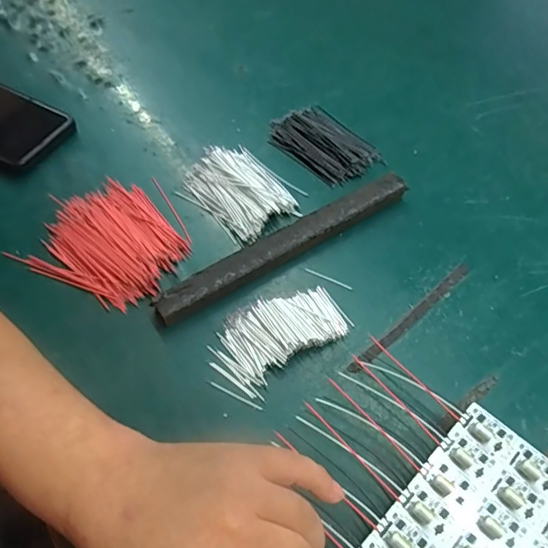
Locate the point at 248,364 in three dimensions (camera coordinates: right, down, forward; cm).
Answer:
(-1.8, 6.6, 34.3)

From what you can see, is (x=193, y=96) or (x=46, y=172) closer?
(x=46, y=172)

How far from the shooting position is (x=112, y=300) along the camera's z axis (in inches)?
14.66

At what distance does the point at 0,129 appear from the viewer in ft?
1.534

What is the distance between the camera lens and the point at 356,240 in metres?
0.414

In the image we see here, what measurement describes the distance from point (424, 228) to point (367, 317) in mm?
109

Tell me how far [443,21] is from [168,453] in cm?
63.7

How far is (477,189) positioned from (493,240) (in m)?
0.062

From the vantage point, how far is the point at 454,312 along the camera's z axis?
378 mm

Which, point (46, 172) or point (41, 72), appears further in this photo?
point (41, 72)

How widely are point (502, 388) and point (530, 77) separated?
40.2cm

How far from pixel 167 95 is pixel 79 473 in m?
0.401

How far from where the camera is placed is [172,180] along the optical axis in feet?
1.475

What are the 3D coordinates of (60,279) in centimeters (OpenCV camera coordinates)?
(-16.6, 0.6, 38.3)

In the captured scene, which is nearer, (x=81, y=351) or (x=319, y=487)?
(x=319, y=487)

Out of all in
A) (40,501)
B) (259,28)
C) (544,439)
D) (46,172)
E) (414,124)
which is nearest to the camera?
(40,501)

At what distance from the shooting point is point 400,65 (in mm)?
571

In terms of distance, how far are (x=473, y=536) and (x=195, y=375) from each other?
206 mm

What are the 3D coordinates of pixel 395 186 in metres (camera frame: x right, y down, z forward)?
(0.109, -0.076, 0.431)

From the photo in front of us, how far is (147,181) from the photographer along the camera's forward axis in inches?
17.75

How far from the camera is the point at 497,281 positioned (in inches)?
15.60

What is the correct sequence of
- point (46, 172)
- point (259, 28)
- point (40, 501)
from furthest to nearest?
point (259, 28)
point (46, 172)
point (40, 501)

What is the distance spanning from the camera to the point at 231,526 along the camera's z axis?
0.678 feet
